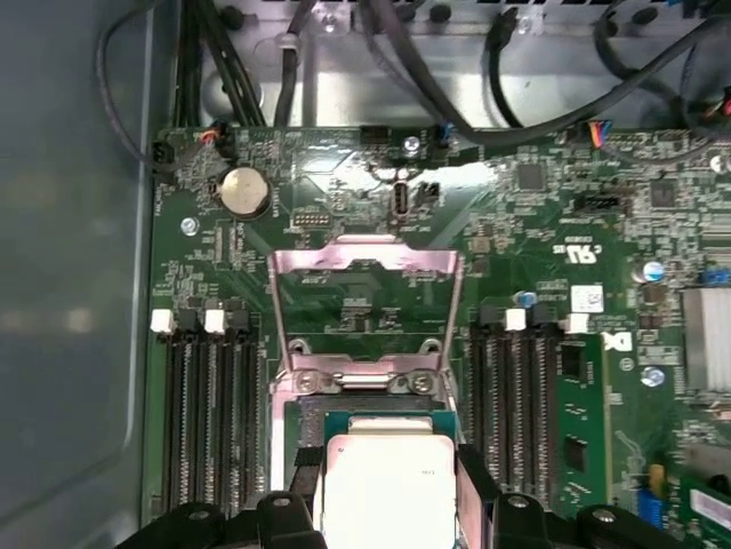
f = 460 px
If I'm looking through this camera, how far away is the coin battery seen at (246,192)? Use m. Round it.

Roughly 0.19 m.

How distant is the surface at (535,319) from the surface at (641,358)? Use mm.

Roughly 57 mm.

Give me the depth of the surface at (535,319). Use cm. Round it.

Roughly 17 cm.

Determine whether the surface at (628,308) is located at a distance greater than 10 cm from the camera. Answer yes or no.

Yes.

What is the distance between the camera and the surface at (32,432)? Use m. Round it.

Roughly 0.13 m.

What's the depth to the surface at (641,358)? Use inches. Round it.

Roughly 7 in.

